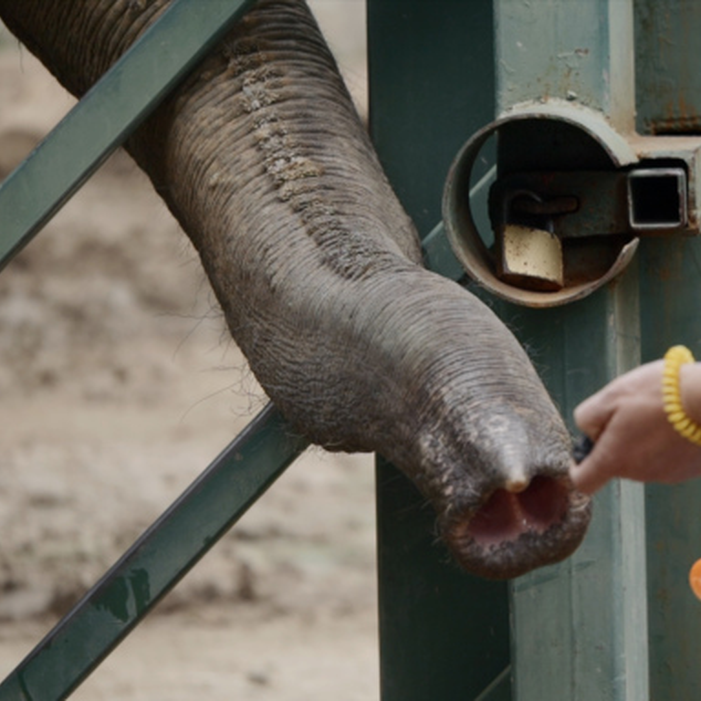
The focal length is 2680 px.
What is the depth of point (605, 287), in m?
2.172
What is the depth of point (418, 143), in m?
2.497
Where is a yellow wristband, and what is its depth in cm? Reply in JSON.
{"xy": [681, 415], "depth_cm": 160.4}
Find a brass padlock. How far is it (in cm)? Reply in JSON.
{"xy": [528, 251], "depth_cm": 213.6}
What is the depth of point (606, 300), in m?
2.174
